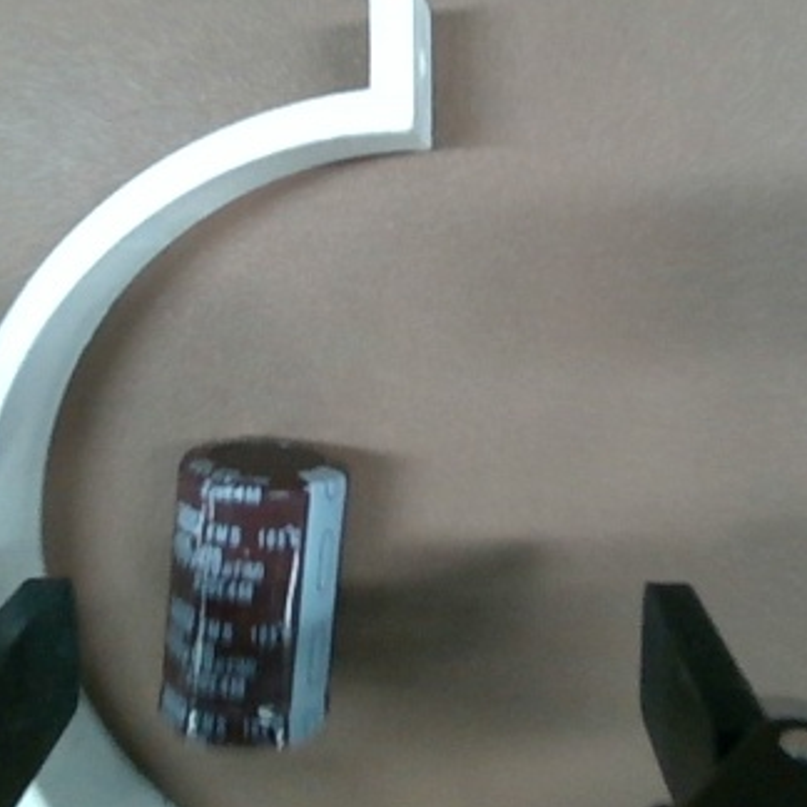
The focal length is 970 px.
With x increasing toward the image's left edge, which of the capacitor or the white curved bracket has the larger x?
the white curved bracket

Scanning the image from right to left, is the capacitor passed before the white curved bracket?
yes

